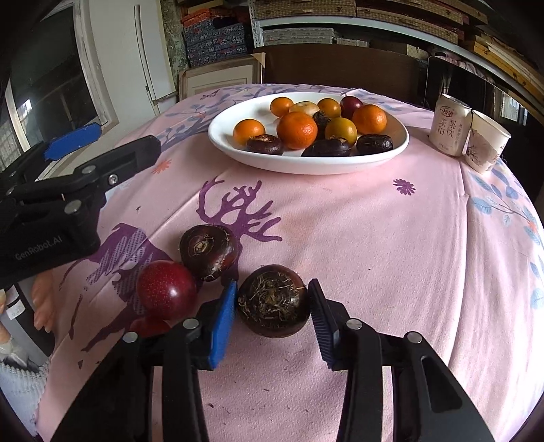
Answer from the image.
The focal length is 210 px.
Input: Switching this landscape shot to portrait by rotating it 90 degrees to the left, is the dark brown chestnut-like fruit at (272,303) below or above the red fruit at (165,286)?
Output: Above
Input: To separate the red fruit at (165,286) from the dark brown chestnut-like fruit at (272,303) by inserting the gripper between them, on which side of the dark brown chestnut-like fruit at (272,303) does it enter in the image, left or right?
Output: Left
